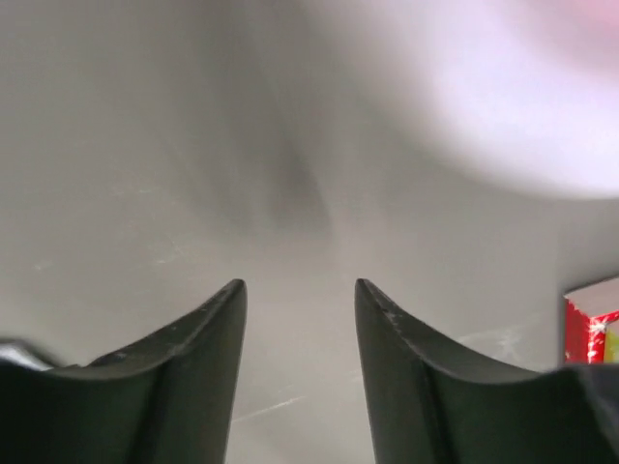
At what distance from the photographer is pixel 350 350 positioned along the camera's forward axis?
0.216 m

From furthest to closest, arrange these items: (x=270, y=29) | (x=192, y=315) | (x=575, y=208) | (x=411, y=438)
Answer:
(x=575, y=208) → (x=270, y=29) → (x=192, y=315) → (x=411, y=438)

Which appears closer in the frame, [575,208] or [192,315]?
[192,315]

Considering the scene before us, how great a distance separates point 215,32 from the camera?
132 mm

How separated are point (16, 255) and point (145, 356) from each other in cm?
13.9

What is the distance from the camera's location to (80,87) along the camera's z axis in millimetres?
137

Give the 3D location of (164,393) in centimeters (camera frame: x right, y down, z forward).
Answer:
(-2.4, 2.7, 6.4)

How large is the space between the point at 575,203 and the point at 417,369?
0.156m

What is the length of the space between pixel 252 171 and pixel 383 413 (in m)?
0.104

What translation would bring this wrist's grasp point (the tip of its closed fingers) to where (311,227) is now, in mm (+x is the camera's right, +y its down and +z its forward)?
(5, -24, 25)

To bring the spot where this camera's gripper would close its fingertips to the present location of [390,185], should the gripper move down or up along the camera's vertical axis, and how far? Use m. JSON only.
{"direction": "up", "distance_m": 0.042}

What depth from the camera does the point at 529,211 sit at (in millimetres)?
178

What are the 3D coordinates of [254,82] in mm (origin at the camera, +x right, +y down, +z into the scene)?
(-20, -57, 141)

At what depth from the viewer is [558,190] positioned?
174mm

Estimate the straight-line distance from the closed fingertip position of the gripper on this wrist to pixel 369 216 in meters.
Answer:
0.049

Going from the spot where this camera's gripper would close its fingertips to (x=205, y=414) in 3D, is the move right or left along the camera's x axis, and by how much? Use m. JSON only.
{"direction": "left", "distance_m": 0.021}

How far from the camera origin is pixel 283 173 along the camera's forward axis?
0.160 meters

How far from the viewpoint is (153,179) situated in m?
0.157

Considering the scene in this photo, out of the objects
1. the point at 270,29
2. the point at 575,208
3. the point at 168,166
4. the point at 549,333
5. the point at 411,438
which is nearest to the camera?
the point at 411,438

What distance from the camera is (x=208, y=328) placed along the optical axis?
9.4cm

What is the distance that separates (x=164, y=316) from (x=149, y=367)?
0.138m

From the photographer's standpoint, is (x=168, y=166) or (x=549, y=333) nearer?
(x=168, y=166)

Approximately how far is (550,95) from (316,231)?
11.2 cm

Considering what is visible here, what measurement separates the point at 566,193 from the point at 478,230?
0.043 m

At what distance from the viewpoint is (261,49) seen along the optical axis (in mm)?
135

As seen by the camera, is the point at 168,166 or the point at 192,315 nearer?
the point at 192,315

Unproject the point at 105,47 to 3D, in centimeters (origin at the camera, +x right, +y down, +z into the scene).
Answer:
(-7.1, -6.6, 13.2)
